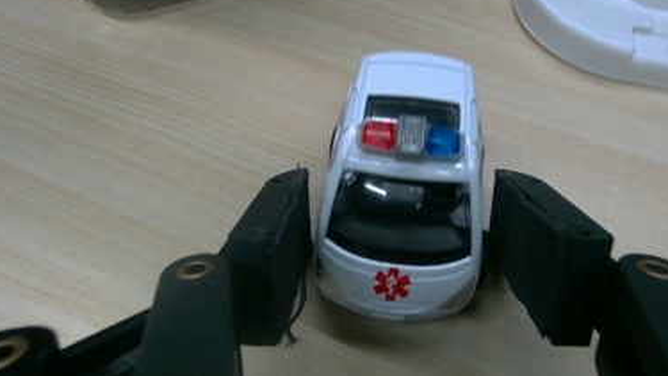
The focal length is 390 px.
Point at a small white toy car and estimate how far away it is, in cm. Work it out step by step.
Pixel: (398, 243)
Edges: (326, 186), (481, 186)
Size in the image = 481 - 326 = 155 px
Physical size ~ 3.3 cm
Distance from the camera = focal length * physical size / size in the image = 390 * 3.3 / 155 = 8.3 cm
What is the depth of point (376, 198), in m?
0.082
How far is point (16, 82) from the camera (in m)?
0.143
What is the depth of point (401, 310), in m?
0.090
